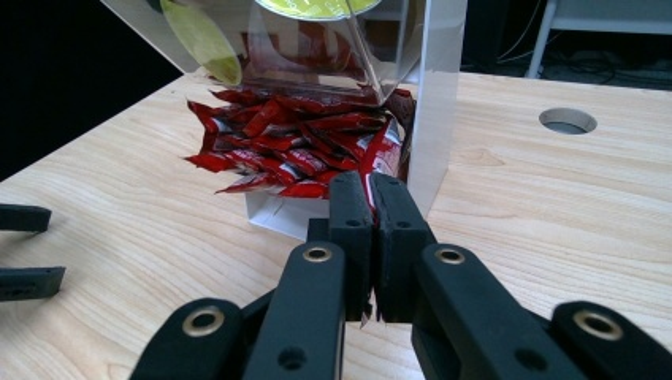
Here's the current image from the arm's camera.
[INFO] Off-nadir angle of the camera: 48 deg
